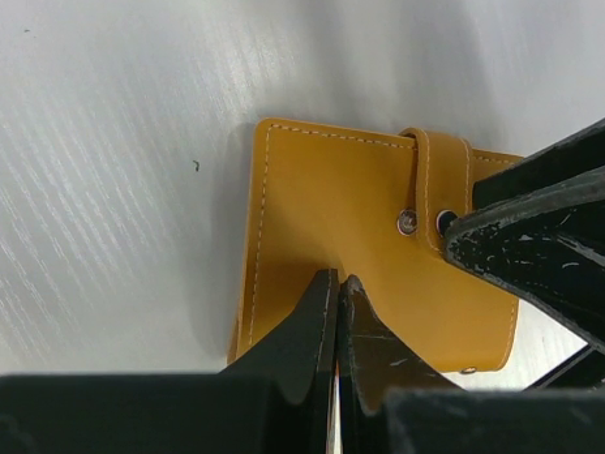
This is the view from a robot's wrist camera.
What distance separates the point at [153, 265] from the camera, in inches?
5.7 inches.

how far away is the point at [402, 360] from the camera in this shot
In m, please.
0.084 meters.

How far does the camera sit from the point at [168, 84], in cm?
14.0 centimeters.

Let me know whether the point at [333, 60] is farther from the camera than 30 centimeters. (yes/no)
No.

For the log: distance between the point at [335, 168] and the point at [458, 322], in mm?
71 millimeters.

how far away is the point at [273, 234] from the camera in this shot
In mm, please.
145 millimeters.

